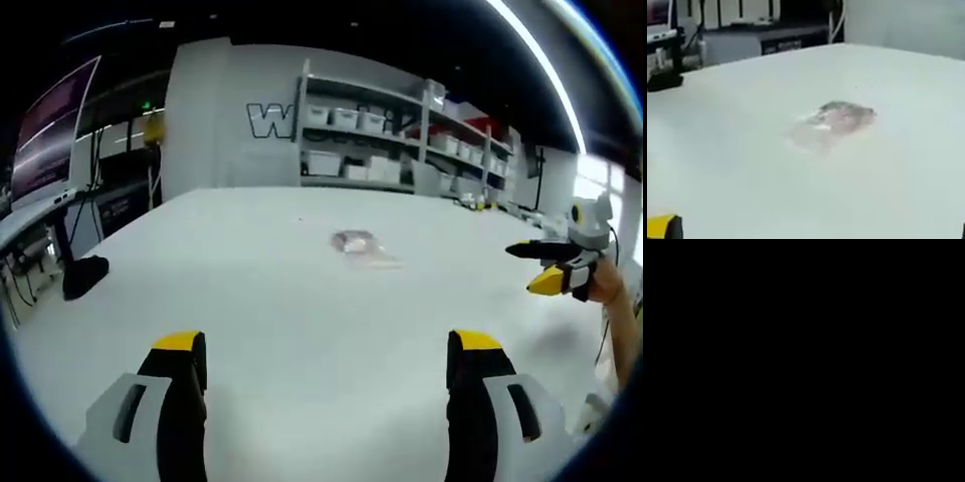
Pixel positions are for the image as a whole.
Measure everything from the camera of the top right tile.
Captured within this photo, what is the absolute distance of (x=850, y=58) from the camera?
0.824 metres

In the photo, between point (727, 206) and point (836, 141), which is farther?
point (836, 141)

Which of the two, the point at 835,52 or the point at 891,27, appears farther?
the point at 891,27

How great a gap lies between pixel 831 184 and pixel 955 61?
0.790m

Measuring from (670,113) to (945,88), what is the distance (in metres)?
0.557

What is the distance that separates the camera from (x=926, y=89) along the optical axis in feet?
1.654

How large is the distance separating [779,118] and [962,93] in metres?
0.388

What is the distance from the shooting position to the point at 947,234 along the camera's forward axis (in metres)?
0.168

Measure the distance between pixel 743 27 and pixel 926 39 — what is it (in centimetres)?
189.3

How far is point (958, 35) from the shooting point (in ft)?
6.819

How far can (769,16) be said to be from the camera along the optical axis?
413.8 cm

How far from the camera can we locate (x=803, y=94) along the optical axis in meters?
0.486

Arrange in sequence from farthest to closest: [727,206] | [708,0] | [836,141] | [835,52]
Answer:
1. [708,0]
2. [835,52]
3. [836,141]
4. [727,206]

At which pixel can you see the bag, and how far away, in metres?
(832, 124), 0.362 metres

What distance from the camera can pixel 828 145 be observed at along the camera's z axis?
310 mm

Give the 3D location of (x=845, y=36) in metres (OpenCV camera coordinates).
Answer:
(0.435, -0.909, 2.709)

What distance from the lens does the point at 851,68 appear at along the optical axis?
2.267 ft

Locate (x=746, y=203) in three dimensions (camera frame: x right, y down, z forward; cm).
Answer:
(-5.2, 7.5, 21.6)
